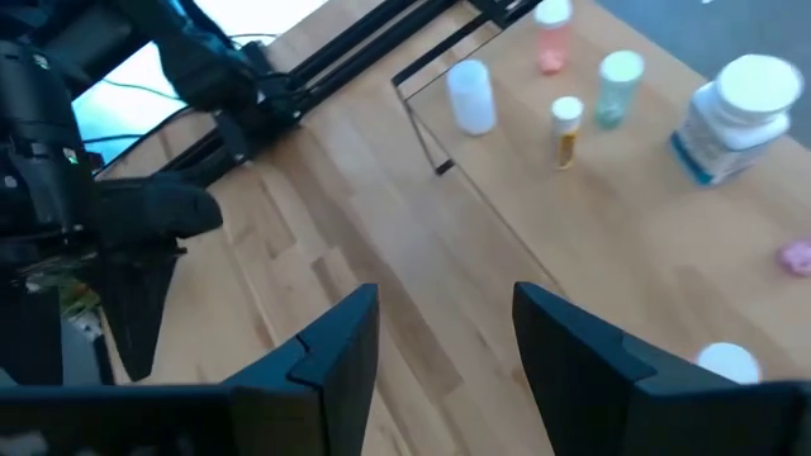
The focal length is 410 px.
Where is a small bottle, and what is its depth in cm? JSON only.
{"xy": [739, 119], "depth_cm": 23.6}
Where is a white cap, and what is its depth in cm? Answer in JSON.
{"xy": [722, 359], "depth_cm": 20.9}
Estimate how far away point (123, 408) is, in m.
0.035
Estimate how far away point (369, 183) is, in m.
0.557
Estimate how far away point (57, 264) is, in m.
0.232
